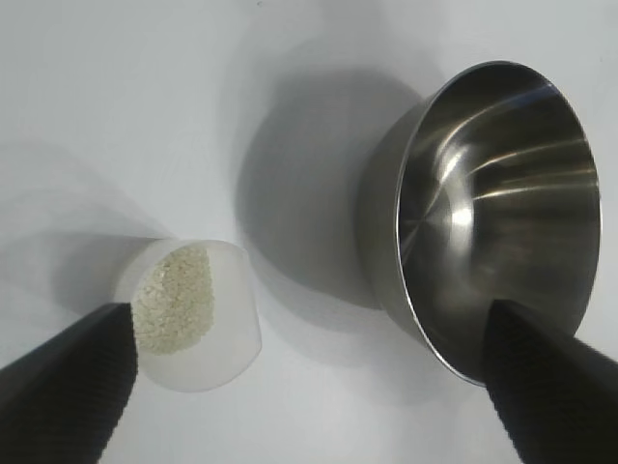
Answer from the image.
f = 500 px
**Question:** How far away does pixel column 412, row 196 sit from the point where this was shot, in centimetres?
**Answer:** Approximately 40.2 cm.

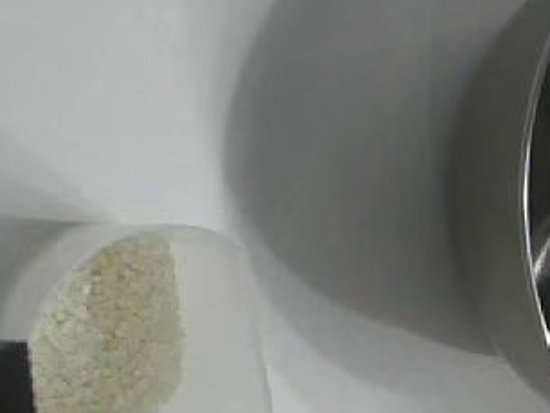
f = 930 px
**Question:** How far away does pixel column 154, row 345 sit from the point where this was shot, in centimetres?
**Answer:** Approximately 31.3 cm.

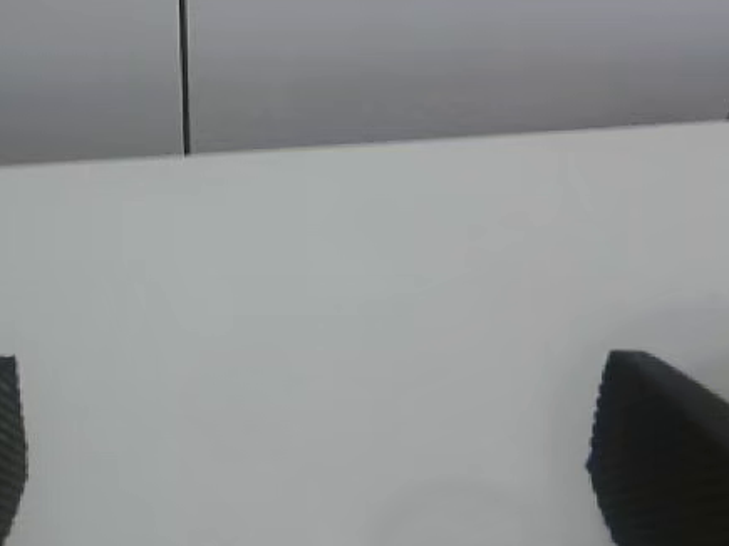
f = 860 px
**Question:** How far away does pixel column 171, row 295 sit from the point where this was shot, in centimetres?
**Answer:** Approximately 37.5 cm.

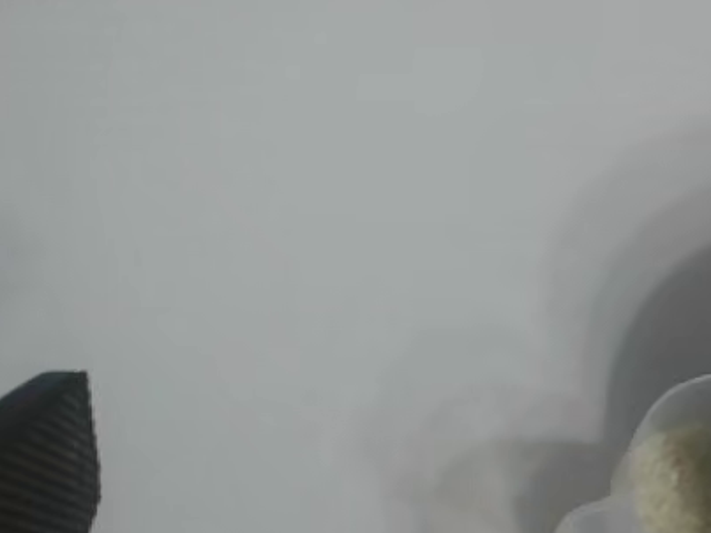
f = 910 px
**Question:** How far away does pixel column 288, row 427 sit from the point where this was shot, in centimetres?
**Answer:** Approximately 35.7 cm.

